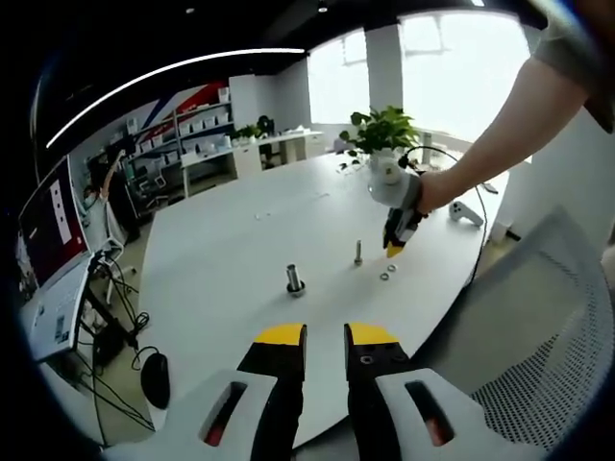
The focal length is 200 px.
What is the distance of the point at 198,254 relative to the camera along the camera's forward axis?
51.2 cm

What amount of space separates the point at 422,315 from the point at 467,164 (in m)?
0.266

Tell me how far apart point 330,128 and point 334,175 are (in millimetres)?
3423

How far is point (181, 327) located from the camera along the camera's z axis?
310 mm

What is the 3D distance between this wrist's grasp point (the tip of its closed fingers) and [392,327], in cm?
23.8

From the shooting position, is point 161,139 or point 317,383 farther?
point 161,139

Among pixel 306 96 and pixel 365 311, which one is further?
pixel 306 96

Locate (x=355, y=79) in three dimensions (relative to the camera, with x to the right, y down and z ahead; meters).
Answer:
(0.599, -2.771, 2.828)

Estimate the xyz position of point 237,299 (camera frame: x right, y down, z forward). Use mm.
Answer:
(-171, 133, 377)

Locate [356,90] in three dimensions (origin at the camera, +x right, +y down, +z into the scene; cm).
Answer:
(63.0, -255.1, 292.6)

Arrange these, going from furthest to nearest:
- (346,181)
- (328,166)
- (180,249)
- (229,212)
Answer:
(328,166) → (346,181) → (229,212) → (180,249)

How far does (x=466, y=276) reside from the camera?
0.366 meters

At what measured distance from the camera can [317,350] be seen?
0.281 m

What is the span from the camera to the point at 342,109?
132.21 inches

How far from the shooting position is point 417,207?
0.323 metres

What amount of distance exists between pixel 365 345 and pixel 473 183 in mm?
309

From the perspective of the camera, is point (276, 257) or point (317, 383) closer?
point (317, 383)

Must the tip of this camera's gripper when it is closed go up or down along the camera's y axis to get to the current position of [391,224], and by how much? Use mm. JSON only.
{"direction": "up", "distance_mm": 71}

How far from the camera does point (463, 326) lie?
0.270 m

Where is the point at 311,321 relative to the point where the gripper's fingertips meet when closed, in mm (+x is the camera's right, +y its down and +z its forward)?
(-14, 99, 204)

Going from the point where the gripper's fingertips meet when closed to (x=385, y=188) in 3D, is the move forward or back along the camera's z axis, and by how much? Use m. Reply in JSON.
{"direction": "forward", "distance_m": 0.183}

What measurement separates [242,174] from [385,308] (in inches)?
120.57

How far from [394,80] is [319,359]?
9.824 ft

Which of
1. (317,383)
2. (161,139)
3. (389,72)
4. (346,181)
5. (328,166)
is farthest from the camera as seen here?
(161,139)

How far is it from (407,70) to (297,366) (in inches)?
120.25

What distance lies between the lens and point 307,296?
377 mm

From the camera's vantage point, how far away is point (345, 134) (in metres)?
1.011
